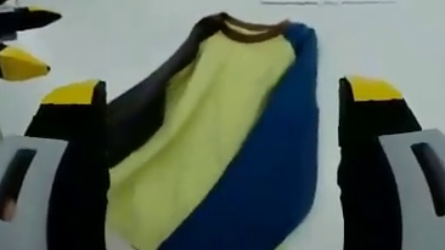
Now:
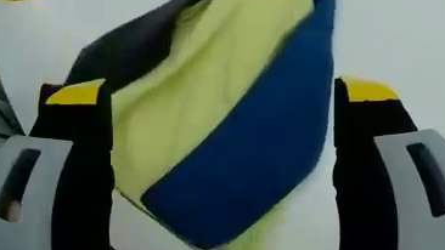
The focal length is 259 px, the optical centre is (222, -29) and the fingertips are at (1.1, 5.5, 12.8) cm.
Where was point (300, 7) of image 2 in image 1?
[283, 58]
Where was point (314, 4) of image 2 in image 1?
[295, 52]
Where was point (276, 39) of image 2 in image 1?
[262, 94]
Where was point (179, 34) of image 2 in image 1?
[170, 102]
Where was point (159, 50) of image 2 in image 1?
[154, 119]
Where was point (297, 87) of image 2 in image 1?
[286, 139]
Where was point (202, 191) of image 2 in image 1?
[207, 243]
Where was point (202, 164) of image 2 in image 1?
[204, 220]
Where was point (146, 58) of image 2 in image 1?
[141, 130]
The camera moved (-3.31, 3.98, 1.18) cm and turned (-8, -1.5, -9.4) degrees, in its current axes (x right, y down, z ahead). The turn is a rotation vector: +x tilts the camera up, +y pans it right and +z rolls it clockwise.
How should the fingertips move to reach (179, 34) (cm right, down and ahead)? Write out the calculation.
Match in image 1: (170, 102)
Lens distortion: too large to triangulate
Estimated depth ≈ 35.7 cm
Right of the camera ≈ -6.2 cm
Down from the camera ≈ 9.0 cm
From the fingertips = (right, down, depth) - fingertips = (-6.2, 9.0, 35.7) - (1.1, 5.5, 12.8) = (-7.3, 3.5, 22.9) cm
Between the fingers? no
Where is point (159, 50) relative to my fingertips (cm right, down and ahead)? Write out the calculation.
Match in image 1: (154, 119)
Lens distortion: too large to triangulate
Estimated depth ≈ 33.4 cm
Right of the camera ≈ -8.6 cm
Down from the camera ≈ 10.8 cm
From the fingertips = (right, down, depth) - fingertips = (-8.6, 10.8, 33.4) - (1.1, 5.5, 12.8) = (-9.7, 5.3, 20.6) cm
Between the fingers? no
